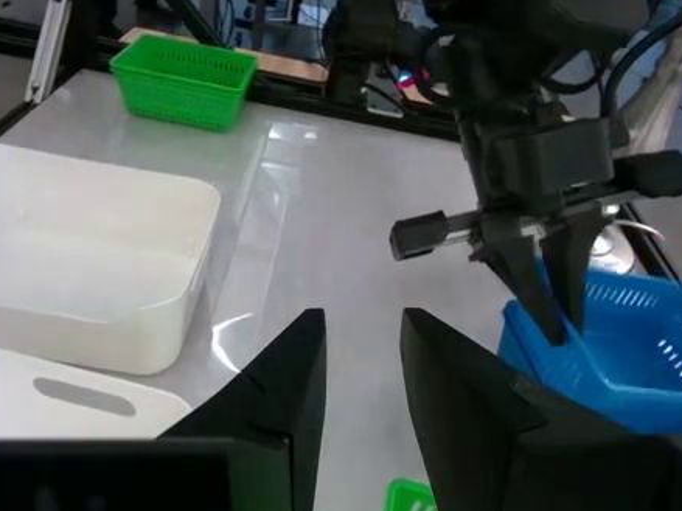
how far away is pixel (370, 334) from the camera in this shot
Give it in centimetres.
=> 42.4 centimetres
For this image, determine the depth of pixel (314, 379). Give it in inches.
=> 3.0 inches
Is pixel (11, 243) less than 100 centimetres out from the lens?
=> yes
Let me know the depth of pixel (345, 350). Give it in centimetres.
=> 40.6 centimetres
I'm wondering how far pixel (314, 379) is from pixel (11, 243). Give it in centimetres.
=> 43.2 centimetres
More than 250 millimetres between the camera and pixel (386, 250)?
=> yes
